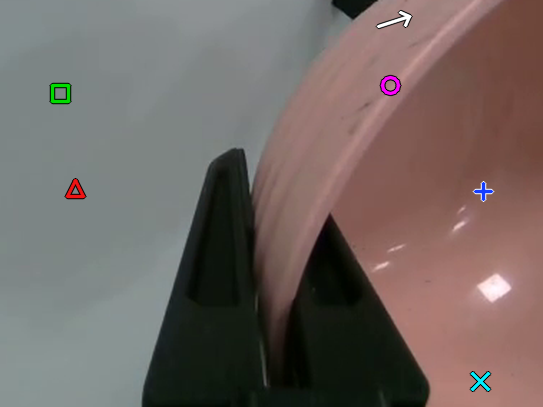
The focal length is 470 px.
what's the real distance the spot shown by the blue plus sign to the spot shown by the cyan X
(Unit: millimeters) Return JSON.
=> {"estimate_mm": 62}
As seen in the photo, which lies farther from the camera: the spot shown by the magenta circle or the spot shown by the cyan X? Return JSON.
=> {"estimate": "spot shown by the cyan X"}
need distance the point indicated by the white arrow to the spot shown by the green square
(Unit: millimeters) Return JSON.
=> {"estimate_mm": 153}
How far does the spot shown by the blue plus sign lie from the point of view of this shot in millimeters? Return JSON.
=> {"estimate_mm": 164}
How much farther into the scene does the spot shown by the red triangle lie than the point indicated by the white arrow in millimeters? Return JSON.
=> {"estimate_mm": 138}
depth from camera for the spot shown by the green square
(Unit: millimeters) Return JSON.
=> {"estimate_mm": 187}
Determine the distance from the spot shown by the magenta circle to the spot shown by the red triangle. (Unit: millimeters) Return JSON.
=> {"estimate_mm": 189}
